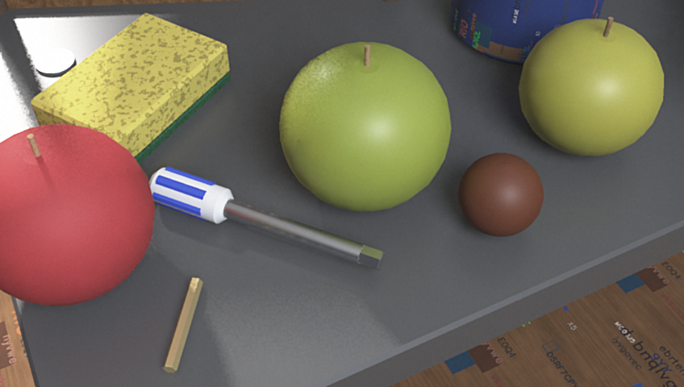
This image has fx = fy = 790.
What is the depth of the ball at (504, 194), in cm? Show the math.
Real span: about 3.8 cm
Endpoints: (458, 194), (543, 194)
Span in the image = 543 - 458 = 85 px
Distance from the camera = focal length * real span / span in the image = 790 * 3.8 / 85 = 35.3 cm
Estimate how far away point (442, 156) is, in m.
0.369
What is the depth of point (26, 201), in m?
0.307
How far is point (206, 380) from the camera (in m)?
0.332
